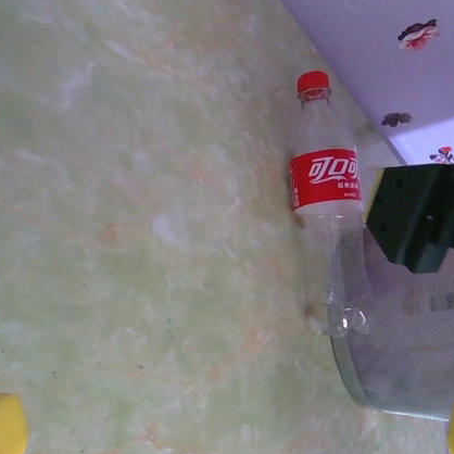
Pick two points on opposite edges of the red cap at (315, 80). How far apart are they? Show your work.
Actual size ≈ 2.8 cm
Opposite edges: (298, 84), (328, 78)
Apparent size = √((328 − 298)² + (84 − 78)²) = 31 px
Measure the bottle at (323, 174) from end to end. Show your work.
Actual size ≈ 24.5 cm
Opposite edges: (313, 71), (341, 336)
Apparent size = √((341 − 313)² + (336 − 71)²) = 266 px
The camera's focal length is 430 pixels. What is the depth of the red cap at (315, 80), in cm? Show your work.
Distance = focal length × actual size ÷ apparent size = 430 × 2.8 ÷ 31 = 38.8 cm
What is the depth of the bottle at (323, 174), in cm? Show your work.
Distance = focal length × actual size ÷ apparent size = 430 × 24.5 ÷ 266 = 39.6 cm
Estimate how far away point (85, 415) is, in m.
0.221
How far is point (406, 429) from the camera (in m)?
0.559
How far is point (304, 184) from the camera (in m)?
0.378
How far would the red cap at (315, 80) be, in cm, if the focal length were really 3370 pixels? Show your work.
Distance = focal length × actual size ÷ apparent size = 3370 × 2.8 ÷ 31 = 304.4 cm
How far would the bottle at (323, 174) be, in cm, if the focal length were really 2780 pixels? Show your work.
Distance = focal length × actual size ÷ apparent size = 2780 × 24.5 ÷ 266 = 256.1 cm
